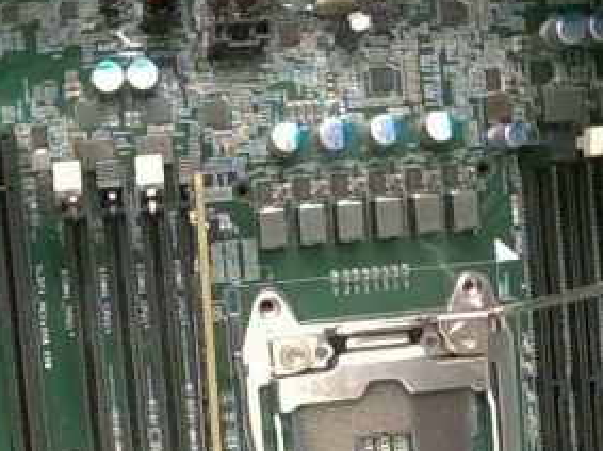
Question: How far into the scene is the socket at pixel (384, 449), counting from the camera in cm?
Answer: 23.3

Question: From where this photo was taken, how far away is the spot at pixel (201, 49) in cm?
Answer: 22.5

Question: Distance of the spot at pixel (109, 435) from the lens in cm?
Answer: 22.0

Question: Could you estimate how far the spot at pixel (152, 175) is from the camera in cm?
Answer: 20.4

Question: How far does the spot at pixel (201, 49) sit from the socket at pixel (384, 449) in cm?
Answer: 12.0

